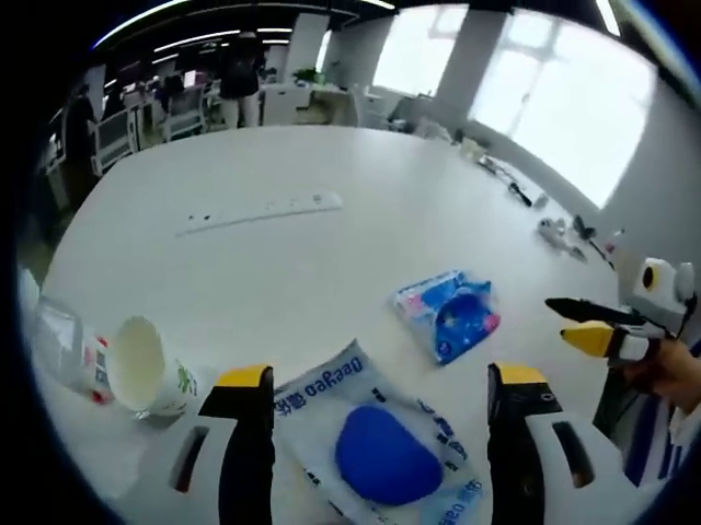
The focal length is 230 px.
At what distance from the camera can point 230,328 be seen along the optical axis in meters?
0.206

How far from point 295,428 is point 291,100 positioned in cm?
309.3

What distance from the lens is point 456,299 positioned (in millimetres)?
274

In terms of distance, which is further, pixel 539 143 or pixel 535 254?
pixel 539 143

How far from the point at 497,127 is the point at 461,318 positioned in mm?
2485

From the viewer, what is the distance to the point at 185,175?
0.371 meters

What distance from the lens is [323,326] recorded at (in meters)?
0.240

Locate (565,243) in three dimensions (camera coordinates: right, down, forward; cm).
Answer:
(66.8, -9.4, 59.5)

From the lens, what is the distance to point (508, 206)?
2.223ft

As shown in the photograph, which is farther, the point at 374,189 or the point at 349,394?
the point at 374,189

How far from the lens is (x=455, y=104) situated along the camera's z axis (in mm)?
2080

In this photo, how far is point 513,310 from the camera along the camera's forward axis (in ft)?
1.090

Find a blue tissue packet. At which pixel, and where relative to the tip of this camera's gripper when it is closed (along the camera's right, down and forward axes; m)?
[449, 315], offset (0.097, 0.005, 0.146)

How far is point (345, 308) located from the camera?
26.2 cm

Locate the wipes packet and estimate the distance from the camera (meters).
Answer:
(378, 459), 0.149 meters

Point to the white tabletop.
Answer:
(329,263)

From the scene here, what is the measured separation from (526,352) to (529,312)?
92mm

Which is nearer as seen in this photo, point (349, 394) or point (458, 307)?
point (349, 394)

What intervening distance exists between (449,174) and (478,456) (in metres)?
0.756

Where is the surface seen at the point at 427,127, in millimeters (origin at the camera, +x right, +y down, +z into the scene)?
(466, -1207, 1654)

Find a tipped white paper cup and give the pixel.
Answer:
(142,366)
